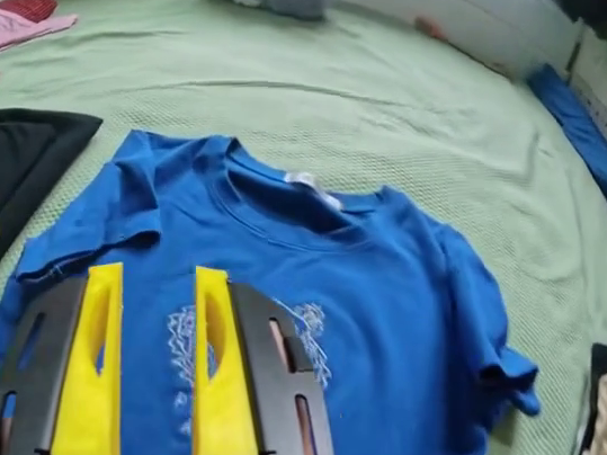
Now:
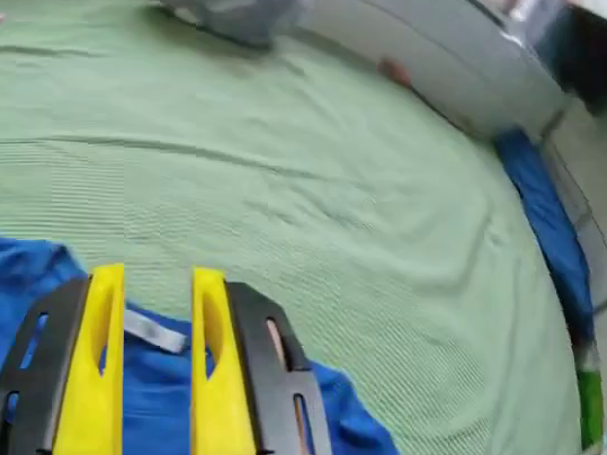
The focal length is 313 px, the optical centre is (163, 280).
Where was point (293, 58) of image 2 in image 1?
[345, 24]
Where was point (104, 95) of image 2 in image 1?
[210, 57]
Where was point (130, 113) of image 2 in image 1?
[239, 66]
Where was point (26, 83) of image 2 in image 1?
[137, 55]
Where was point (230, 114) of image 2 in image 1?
[315, 65]
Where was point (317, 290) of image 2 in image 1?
[426, 169]
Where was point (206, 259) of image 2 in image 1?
[343, 149]
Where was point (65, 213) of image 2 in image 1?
[222, 126]
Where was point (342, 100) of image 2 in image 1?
[395, 53]
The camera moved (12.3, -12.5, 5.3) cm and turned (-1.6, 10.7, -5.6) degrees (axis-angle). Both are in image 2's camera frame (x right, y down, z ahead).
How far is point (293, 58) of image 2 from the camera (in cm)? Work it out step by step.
Match in image 1: (345, 24)
Lens distortion: too large to triangulate
Depth by eye ~ 61.9 cm
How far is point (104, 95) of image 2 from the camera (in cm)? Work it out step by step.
Match in image 1: (210, 57)
Lens distortion: too large to triangulate
Depth by eye ~ 41.7 cm
